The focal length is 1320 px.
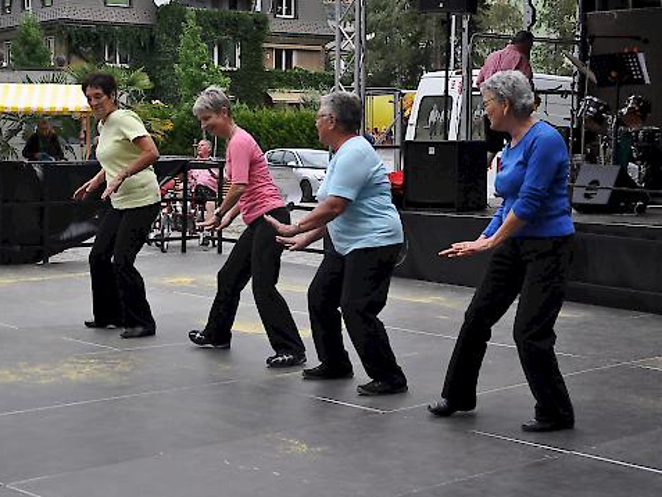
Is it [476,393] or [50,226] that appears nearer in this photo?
[476,393]

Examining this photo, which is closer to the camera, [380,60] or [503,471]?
[503,471]

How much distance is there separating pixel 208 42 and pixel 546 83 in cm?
5102

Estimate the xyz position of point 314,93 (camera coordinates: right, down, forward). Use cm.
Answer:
(-93, -861, 7370)

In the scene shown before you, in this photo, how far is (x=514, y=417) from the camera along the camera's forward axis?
728 cm

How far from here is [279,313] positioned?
28.6 feet

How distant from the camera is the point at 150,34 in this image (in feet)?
241

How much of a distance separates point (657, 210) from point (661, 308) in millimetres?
2710

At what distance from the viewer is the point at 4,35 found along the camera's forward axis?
75744mm

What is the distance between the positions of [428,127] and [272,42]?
183ft

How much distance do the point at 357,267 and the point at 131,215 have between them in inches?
97.3

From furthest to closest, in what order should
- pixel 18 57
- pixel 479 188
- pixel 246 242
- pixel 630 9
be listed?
1. pixel 18 57
2. pixel 630 9
3. pixel 479 188
4. pixel 246 242

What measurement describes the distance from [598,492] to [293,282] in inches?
321

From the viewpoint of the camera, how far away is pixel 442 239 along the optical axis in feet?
45.1

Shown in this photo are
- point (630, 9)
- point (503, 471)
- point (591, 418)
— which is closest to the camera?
point (503, 471)

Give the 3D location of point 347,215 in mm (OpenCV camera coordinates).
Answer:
(96, -187, 7604)

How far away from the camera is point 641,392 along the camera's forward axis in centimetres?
808

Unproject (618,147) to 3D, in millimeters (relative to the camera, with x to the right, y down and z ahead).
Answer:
(3400, -1191, 15660)

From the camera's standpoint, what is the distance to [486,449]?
6.51m

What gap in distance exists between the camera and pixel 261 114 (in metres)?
54.9

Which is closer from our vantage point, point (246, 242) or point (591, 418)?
point (591, 418)

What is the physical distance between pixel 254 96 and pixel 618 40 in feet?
187

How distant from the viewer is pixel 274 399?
7.68m
